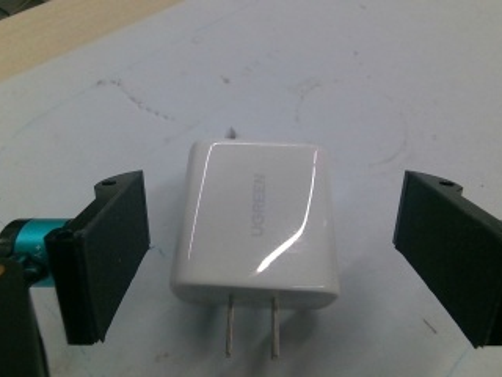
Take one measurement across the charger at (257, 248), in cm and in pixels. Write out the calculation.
Actual span ≈ 4.5 cm
Edges: (177, 246), (334, 251)
Apparent span = √((334 - 177)² + (251 - 246)²) = 157 px
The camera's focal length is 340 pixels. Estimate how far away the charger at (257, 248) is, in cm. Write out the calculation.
Depth = focal length · actual span / apparent span = 340 · 4.5 / 157 = 9.7 cm
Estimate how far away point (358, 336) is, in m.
0.111
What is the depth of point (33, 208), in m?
0.130
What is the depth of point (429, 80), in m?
0.169
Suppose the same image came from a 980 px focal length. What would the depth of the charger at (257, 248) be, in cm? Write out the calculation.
Depth = focal length · actual span / apparent span = 980 · 4.5 / 157 = 28.1 cm
